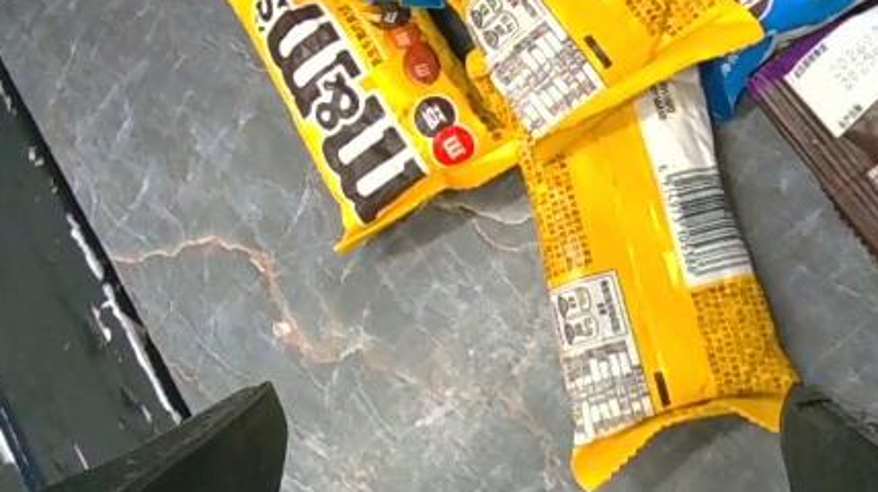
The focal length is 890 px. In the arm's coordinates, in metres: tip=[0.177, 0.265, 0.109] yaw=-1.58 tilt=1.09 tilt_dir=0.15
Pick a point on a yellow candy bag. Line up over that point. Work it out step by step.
Yellow candy bag: pixel (673, 357)
Where the gripper would land: (625, 424)
Error right in the image ≈ 0.013 m
Error up in the image ≈ 0.017 m
Image right, in the arm's axes = (cos(yaw), sin(yaw)) = (cos(-1.58), sin(-1.58)) = (-0.009, -1.000)
Image up, in the arm's axes = (-sin(yaw), cos(yaw)) = (1.000, -0.009)
Move = error right × image right + error up × image up = 0.013 × (-0.009, -1.000) + 0.017 × (1.000, -0.009) = (0.017, -0.013) m
Goal = tip + move = (0.177, 0.265) + (0.017, -0.013) = (0.194, 0.252) m
Length of the move = √(0.017² + (-0.013)²) = 0.021 m
Lined up before the move (within 0.02 m)? 0.021 ≥ 0.02, so no
